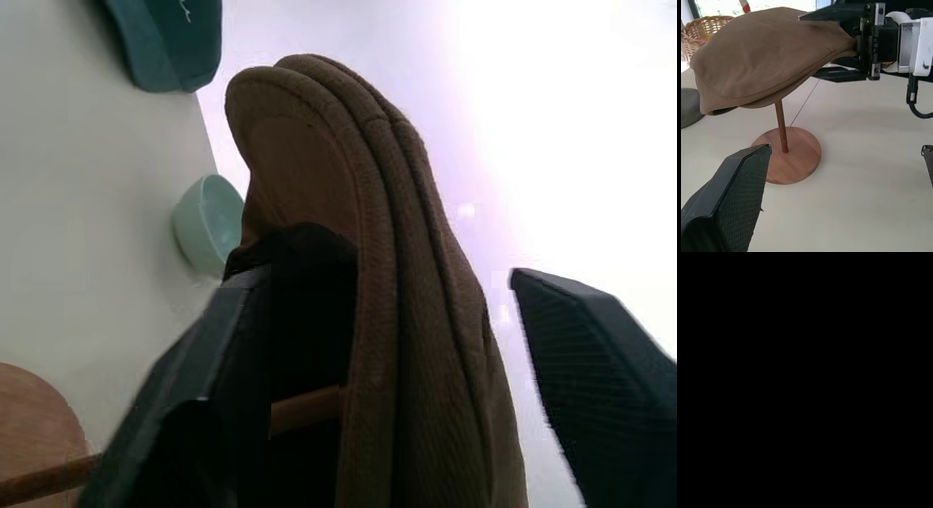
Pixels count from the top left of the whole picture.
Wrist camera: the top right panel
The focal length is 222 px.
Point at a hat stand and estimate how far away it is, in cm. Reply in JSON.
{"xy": [786, 159], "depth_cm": 40.1}
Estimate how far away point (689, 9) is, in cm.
100.8
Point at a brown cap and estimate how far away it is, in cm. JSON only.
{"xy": [768, 53], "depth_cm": 24.6}
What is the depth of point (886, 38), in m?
0.230
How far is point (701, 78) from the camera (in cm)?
25.0
